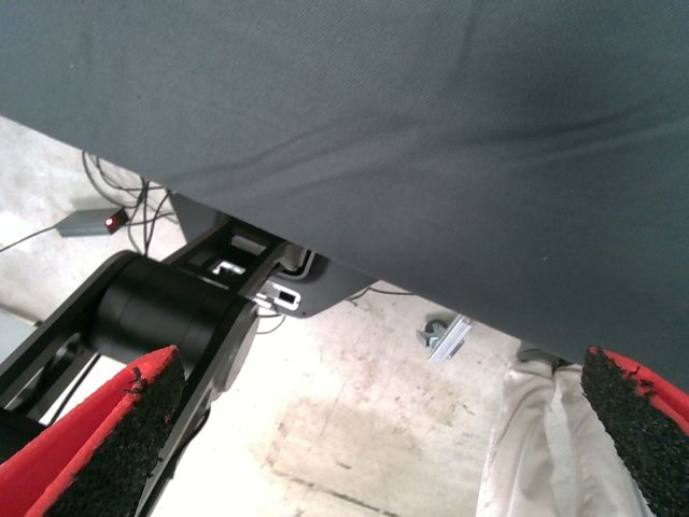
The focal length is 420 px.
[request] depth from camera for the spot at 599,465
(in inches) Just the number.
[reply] 35.4
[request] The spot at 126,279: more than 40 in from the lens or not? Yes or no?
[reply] No
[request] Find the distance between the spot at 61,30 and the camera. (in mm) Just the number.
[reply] 142
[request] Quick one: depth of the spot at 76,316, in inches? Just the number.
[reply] 16.2
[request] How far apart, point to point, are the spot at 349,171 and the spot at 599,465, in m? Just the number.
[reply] 1.043
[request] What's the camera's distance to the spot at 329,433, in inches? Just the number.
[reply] 73.4
